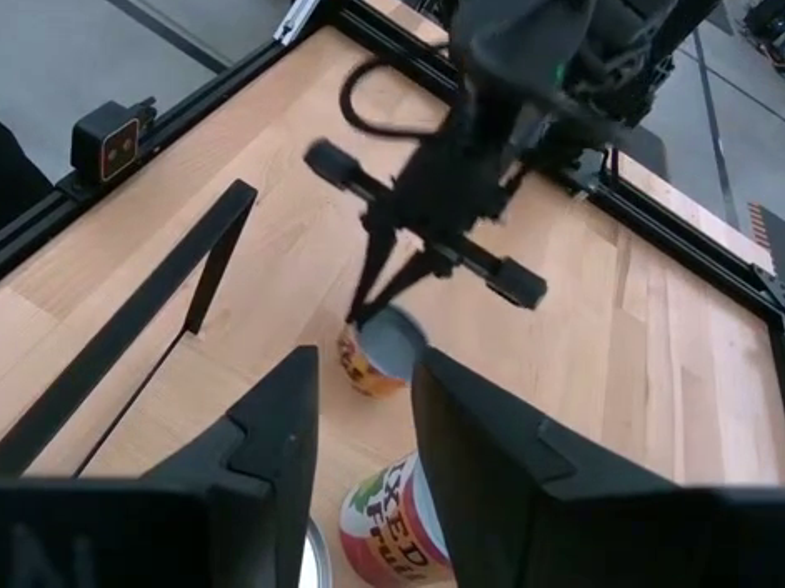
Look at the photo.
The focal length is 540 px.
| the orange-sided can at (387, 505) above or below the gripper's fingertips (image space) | below |
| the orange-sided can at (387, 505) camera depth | 26.4 centimetres |
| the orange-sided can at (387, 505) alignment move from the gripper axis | right by 2.6 centimetres and down by 13.7 centimetres |
